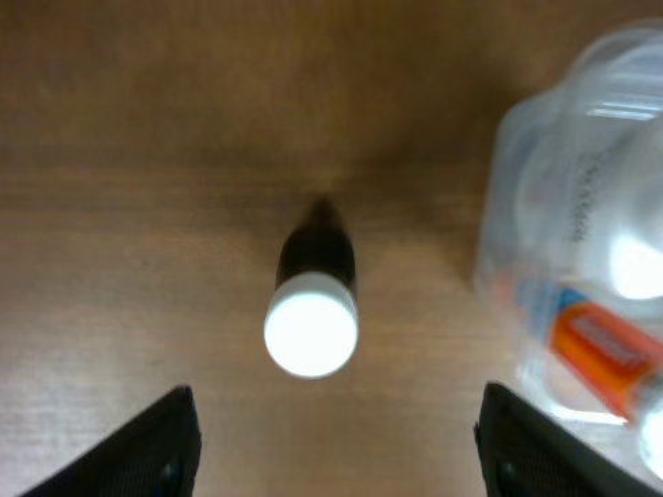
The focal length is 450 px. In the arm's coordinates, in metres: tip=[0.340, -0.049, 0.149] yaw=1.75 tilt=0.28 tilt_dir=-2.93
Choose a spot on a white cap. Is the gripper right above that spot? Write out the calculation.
White cap: at (311, 333)
Where the gripper would land: (341, 331)
Error right in the image ~ -0.009 m
Error up in the image ~ 0.000 m
Image right, in the arm's axes = (cos(yaw), sin(yaw)) = (cos(1.75), sin(1.75)) = (-0.178, 0.984)
Image up, in the arm's axes = (-sin(yaw), cos(yaw)) = (-0.984, -0.178)
Move = error right * image right + error up * image up = -0.009 * (-0.178, 0.984) + 0.000 * (-0.984, -0.178) = (0.002, -0.009) m
New position = tip + move = (0.340, -0.049) + (0.002, -0.009) = (0.342, -0.058) m
Length of the move = sqrt(0.002**2 + (-0.009)**2) = 0.009 m
Lined up (within 0.02 m)? 0.009 < 0.02, so yes
